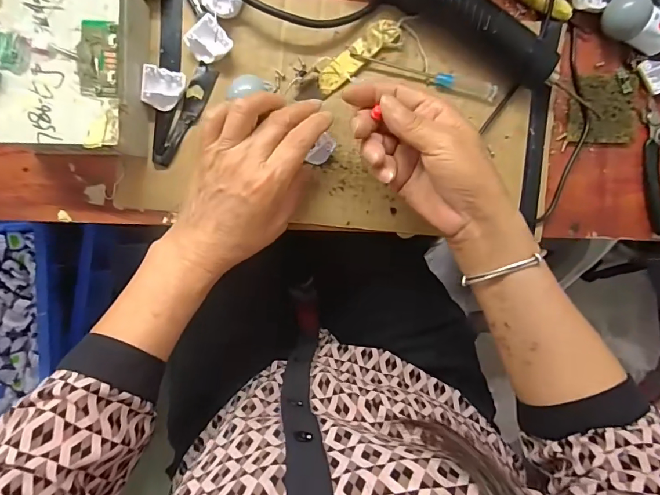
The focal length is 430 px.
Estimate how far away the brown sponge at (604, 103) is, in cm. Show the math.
Opposite edges: (567, 111), (634, 111)
Real size parallel to the image plane ≈ 5.9 cm
Apparent size = 634 - 567 = 67 px
Distance = focal length * real size / apparent size = 430 * 5.9 / 67 = 37.9 cm
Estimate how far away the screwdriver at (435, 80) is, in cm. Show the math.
Opposite edges: (350, 52), (496, 95)
Real size parallel to the image plane ≈ 12.8 cm
Apparent size = sqrt((496 - 350)^2 + (95 - 52)^2) = 152 px
Distance = focal length * real size / apparent size = 430 * 12.8 / 152 = 36.2 cm
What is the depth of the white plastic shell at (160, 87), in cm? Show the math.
Opposite edges: (163, 68), (163, 111)
Real size parallel to the image plane ≈ 3.5 cm
Apparent size = 111 - 68 = 43 px
Distance = focal length * real size / apparent size = 430 * 3.5 / 43 = 35.0 cm
